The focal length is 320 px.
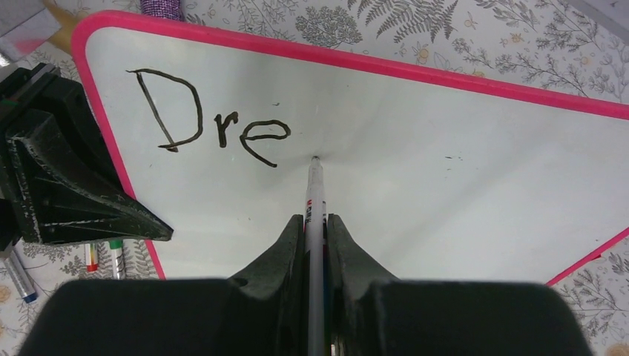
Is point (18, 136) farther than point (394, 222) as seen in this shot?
No

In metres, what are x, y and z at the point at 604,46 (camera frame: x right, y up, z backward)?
(0.360, 0.170, -0.399)

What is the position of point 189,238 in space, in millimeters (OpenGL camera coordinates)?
(-101, -45, -252)

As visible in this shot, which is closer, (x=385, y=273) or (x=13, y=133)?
(x=385, y=273)

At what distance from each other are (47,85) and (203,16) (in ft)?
0.681

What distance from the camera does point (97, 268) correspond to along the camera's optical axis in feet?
1.105

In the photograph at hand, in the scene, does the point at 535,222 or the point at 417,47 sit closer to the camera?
the point at 535,222

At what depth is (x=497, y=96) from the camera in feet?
0.522

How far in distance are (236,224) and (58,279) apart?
247mm

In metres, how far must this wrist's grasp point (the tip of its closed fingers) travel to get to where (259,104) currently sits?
0.067

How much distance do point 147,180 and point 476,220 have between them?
8.85 inches

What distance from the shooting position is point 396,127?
0.173 m

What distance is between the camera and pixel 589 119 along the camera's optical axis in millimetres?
165

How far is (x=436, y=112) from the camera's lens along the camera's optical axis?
0.545ft

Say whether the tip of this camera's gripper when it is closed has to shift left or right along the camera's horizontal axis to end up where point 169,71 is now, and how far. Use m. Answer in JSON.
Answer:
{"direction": "left", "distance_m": 0.071}

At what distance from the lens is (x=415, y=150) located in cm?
18.4

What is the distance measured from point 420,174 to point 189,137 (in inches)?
5.43

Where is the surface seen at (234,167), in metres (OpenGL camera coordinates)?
(-0.051, 0.008, -0.197)

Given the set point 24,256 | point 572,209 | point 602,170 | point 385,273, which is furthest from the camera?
point 24,256

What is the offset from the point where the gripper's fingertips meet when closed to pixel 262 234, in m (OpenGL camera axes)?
(-0.041, -0.022, -0.094)

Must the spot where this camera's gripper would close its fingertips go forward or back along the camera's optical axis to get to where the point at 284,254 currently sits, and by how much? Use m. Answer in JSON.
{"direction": "back", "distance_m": 0.054}

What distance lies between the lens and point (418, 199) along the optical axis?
8.29 inches

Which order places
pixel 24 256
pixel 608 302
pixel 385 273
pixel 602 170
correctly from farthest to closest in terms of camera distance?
pixel 608 302 → pixel 24 256 → pixel 602 170 → pixel 385 273

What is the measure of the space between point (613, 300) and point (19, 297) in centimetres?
70.1

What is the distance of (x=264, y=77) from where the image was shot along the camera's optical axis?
6.10 inches

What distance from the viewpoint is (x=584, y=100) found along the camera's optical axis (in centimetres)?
16.0

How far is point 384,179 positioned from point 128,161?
0.521 ft
